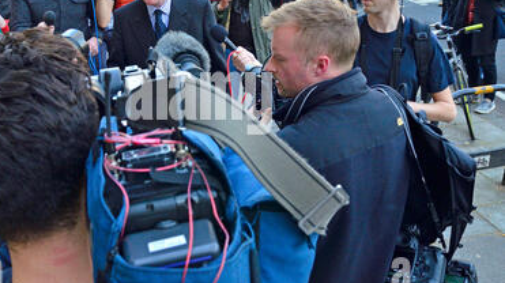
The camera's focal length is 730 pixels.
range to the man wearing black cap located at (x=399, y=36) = 2.54m.
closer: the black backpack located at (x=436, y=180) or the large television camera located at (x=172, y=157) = The large television camera.
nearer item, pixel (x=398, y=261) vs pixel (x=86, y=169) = Pixel (x=86, y=169).
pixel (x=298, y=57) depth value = 1.91m.
